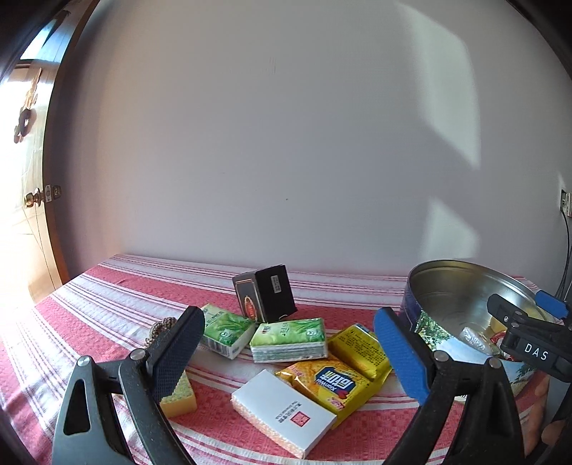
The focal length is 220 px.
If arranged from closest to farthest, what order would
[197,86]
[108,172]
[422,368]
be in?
[422,368]
[197,86]
[108,172]

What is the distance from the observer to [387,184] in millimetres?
347

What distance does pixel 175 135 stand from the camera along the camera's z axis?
1.239 feet

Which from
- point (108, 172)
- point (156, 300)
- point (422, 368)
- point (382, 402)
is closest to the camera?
point (422, 368)

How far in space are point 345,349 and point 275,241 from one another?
0.257 m

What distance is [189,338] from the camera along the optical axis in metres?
0.089

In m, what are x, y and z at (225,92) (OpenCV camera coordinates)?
(-0.116, -0.289, 0.336)

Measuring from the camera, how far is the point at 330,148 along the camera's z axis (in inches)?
13.60

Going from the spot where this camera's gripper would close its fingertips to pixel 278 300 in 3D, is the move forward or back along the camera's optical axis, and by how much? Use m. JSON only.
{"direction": "forward", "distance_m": 0.098}

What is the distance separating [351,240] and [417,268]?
0.155 m

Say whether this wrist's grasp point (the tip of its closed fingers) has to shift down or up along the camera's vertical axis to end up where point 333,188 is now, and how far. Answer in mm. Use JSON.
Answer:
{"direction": "up", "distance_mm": 132}

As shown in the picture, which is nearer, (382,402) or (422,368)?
(422,368)

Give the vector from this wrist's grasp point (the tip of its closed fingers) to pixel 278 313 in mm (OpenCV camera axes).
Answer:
(-9, 37, 94)

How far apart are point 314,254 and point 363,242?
93 millimetres

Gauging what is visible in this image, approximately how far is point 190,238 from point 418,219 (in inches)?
18.05

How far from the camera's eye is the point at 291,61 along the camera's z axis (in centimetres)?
29.8

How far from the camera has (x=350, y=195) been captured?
0.365 meters

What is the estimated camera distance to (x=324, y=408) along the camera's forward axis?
0.131m

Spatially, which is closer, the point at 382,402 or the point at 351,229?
the point at 382,402

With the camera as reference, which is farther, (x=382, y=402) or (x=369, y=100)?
(x=369, y=100)

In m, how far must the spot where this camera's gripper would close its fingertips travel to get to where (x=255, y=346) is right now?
0.076

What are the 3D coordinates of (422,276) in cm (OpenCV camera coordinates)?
(18.5, 4.3, 26.1)

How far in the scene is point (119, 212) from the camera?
458mm

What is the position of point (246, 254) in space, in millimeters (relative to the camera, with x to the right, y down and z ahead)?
(-79, 18, 430)

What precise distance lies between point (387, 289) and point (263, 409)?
28.3cm

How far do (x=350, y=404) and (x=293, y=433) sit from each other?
52mm

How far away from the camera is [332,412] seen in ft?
0.395
